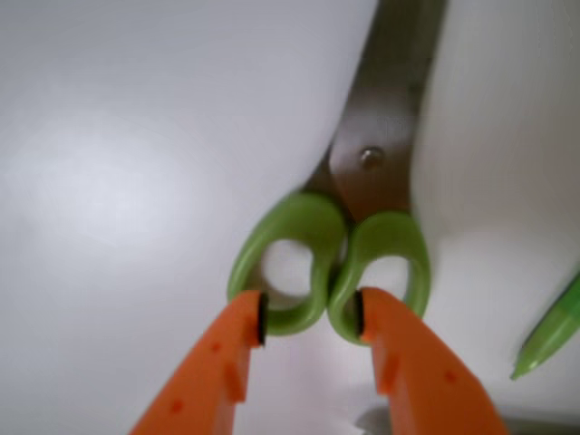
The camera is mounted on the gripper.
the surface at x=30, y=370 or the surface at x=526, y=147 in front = the surface at x=526, y=147
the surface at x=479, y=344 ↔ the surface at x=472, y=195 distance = 54 mm
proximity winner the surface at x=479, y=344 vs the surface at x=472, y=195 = the surface at x=472, y=195
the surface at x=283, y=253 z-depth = 80 mm
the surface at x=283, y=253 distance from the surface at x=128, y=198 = 39 mm
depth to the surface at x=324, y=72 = 60 mm
